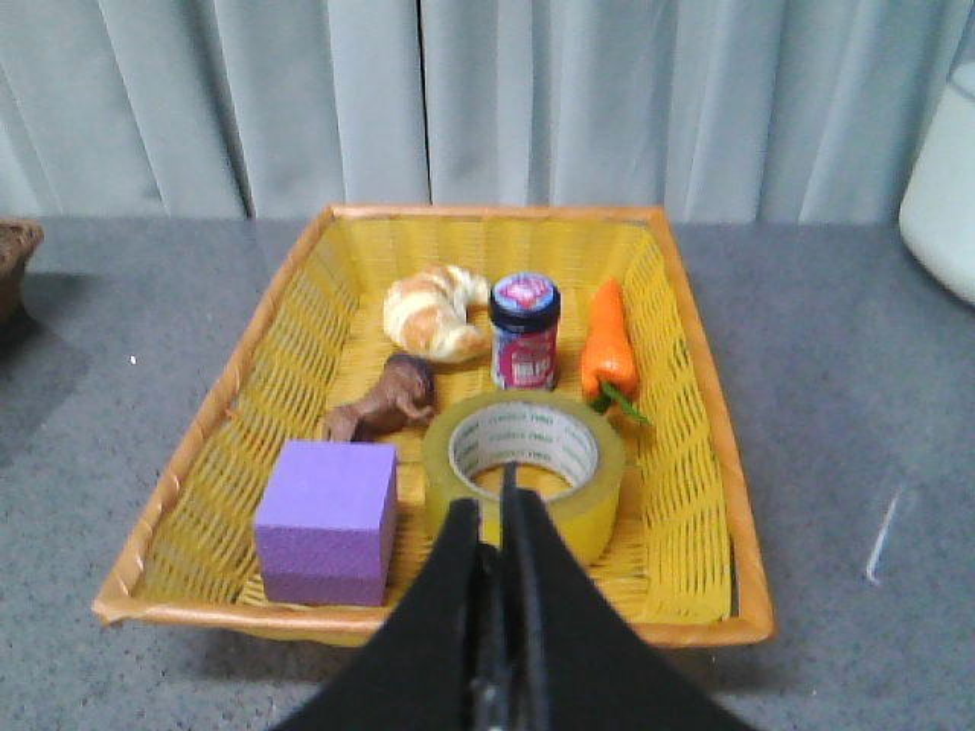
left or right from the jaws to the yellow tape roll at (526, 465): Right
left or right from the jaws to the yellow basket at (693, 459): Right
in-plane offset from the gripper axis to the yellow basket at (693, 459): 0.112 m to the right and 0.133 m down
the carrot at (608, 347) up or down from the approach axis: Down
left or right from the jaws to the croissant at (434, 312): Left
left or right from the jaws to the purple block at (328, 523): Left
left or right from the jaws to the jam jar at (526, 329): Right
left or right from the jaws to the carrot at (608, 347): Right
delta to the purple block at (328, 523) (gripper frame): 0.078 m to the left, 0.131 m down and 0.205 m forward
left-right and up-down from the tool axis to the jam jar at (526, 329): 0.022 m to the right and 0.088 m down
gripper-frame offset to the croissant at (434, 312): 0.040 m to the left, 0.094 m down and 0.413 m forward
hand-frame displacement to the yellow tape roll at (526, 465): 0.022 m to the right, 0.163 m down and 0.316 m forward
